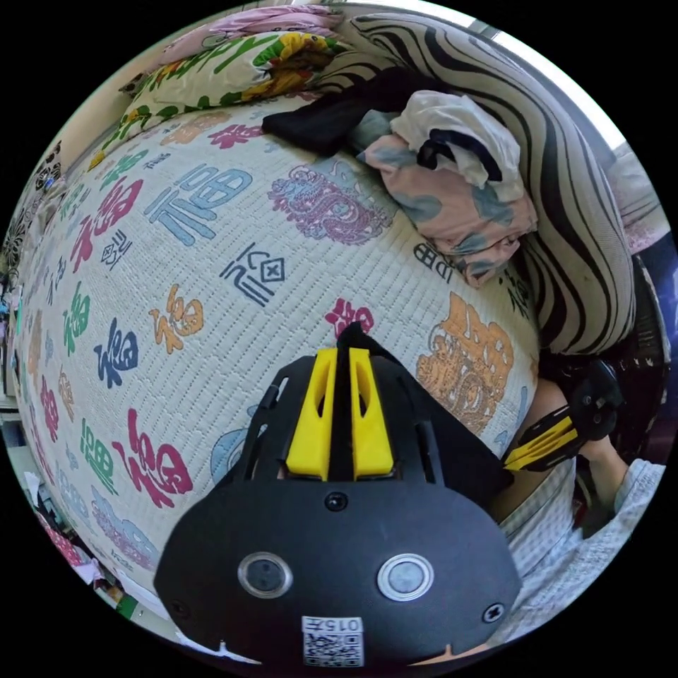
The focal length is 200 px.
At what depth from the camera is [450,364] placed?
0.513 ft

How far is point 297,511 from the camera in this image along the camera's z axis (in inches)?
1.68

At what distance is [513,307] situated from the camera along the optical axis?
0.665 feet

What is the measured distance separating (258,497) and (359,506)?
0.096 ft

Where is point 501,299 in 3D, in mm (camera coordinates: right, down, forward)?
(198, -57, 195)

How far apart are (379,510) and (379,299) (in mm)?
144

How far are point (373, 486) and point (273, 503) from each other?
0.096ft

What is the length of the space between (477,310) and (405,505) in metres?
0.201

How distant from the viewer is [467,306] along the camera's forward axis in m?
0.175

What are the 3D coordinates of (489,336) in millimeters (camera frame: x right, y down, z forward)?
(157, -10, 177)

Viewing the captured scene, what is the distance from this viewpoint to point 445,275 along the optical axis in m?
0.182

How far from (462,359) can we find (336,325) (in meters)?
0.119

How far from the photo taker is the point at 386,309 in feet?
0.509

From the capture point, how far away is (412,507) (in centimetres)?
4.3

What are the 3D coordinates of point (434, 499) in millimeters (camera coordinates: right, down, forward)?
(27, 45, 44)

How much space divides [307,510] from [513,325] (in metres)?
0.282

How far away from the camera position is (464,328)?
16.8 centimetres

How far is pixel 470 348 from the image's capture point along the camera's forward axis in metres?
0.166
